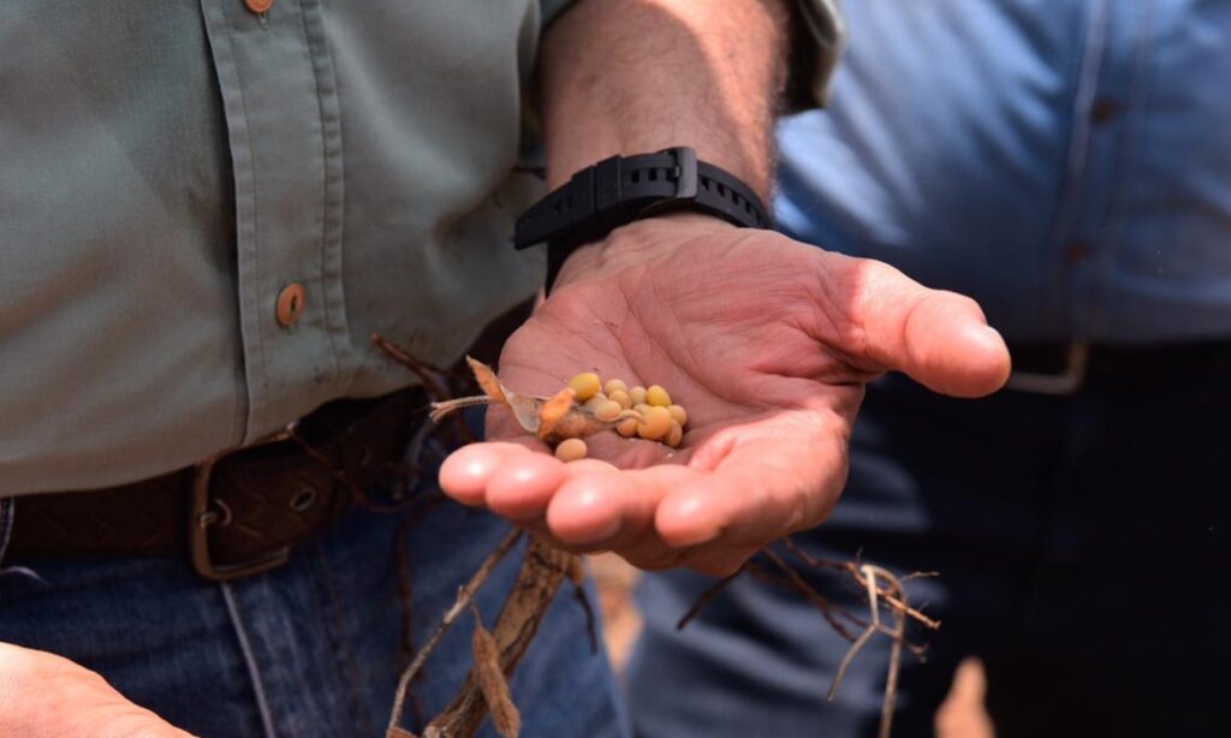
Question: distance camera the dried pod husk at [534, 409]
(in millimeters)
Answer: I'd estimate 579 millimeters.

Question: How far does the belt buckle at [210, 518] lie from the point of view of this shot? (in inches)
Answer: The belt buckle at [210, 518] sits about 25.7 inches away.

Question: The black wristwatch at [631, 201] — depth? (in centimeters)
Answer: The black wristwatch at [631, 201] sits about 66.3 centimeters away.

